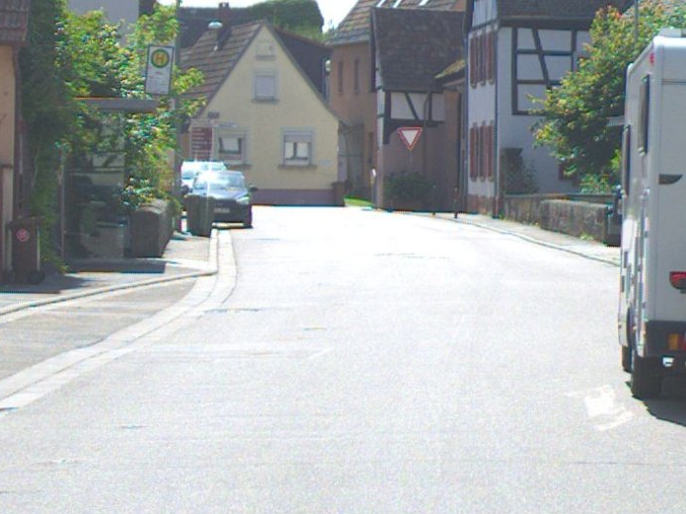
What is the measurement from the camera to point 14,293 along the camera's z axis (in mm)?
43753

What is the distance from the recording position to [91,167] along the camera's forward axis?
5533 cm

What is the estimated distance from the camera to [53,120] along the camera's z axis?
162ft

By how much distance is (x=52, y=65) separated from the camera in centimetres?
4867

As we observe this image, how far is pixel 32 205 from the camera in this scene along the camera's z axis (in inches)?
1881

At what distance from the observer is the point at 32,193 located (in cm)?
4771

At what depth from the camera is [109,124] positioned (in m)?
51.5

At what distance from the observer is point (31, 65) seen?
48.5 meters

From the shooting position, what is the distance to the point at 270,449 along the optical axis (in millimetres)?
20542
